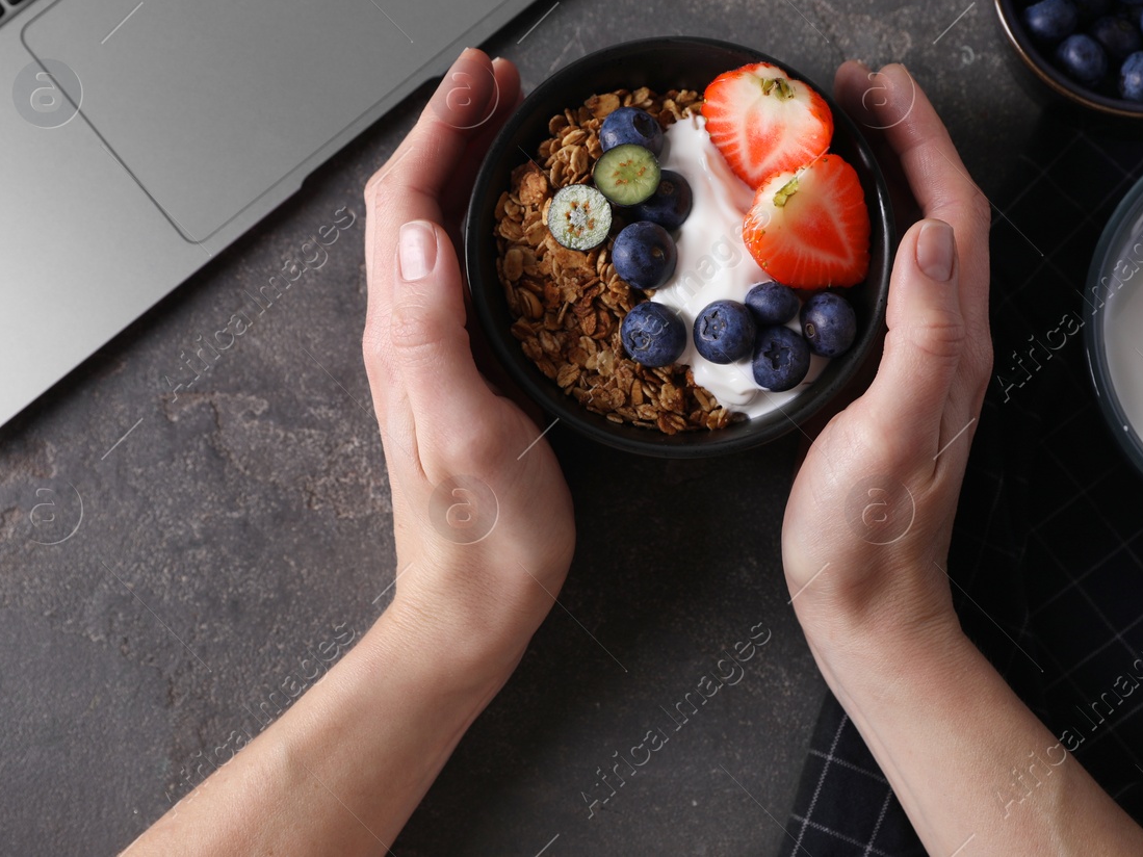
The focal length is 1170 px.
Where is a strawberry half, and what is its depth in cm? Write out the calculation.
Position in the image: (810, 225)
Endpoints: (796, 287), (829, 155)
Size in pixels = sqrt((829 - 796)^2 + (287 - 155)^2) = 136 px
Physical size ≈ 3.3 cm
Depth = focal length * physical size / size in pixels = 1170 * 3.3 / 136 = 28.4 cm
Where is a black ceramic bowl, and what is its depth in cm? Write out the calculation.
Position in the image: (660, 77)
Endpoints: (527, 97), (824, 407)
Size in pixels = sqrt((824 - 527)^2 + (407 - 97)^2) = 429 px
Physical size ≈ 11.1 cm
Depth = focal length * physical size / size in pixels = 1170 * 11.1 / 429 = 30.3 cm
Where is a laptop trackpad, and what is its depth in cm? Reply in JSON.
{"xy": [268, 13], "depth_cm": 36.2}
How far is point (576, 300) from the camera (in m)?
0.303
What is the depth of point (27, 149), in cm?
35.5
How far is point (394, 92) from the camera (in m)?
0.369
